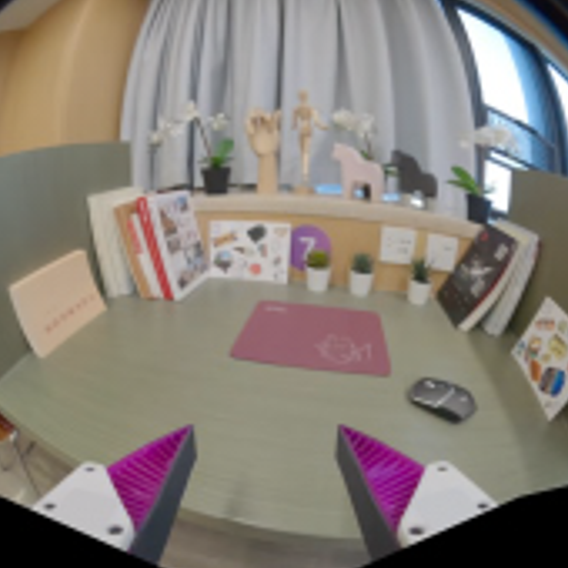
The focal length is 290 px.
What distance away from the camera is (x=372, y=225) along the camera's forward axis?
679 millimetres

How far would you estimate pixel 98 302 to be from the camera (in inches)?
22.45

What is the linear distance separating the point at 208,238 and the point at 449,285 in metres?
0.64

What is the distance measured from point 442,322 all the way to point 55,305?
2.697 feet

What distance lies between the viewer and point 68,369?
1.254 ft

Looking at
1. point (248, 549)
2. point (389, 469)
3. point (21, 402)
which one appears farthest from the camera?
point (248, 549)

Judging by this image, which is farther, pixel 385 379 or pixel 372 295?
pixel 372 295

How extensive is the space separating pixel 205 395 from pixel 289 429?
0.12 meters

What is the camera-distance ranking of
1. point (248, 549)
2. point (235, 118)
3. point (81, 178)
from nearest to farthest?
point (81, 178) → point (248, 549) → point (235, 118)

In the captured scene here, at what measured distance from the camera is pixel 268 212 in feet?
2.33

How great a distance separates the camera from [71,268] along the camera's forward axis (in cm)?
50.2

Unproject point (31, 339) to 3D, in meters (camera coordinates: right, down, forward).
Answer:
(-0.468, 0.088, 0.384)

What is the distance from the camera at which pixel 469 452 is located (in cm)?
26.5

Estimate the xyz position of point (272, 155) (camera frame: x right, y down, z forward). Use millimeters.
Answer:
(-25, -341, 720)

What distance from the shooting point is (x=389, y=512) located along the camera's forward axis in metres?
0.07

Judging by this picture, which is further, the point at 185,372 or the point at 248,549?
the point at 248,549

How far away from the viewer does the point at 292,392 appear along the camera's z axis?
382 millimetres

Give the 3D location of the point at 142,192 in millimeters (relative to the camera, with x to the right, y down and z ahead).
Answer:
(-379, -261, 705)

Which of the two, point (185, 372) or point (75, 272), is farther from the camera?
point (75, 272)

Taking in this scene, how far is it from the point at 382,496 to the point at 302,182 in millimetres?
802

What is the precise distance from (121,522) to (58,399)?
0.40 meters

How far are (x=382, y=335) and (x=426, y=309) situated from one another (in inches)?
7.74

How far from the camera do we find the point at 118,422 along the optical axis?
30.0 centimetres
